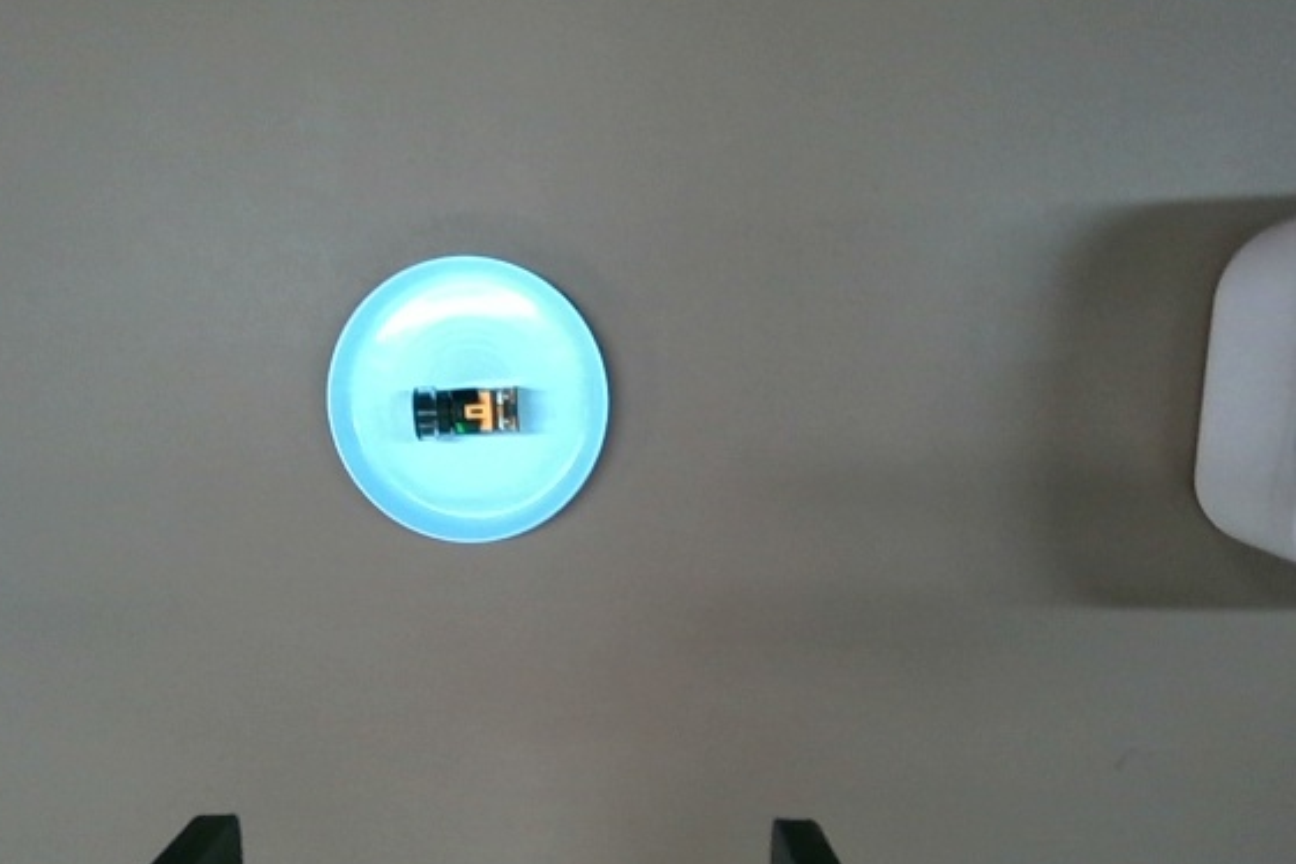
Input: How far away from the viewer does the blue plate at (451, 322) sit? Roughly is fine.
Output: 58cm
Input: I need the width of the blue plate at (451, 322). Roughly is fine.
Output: 18cm
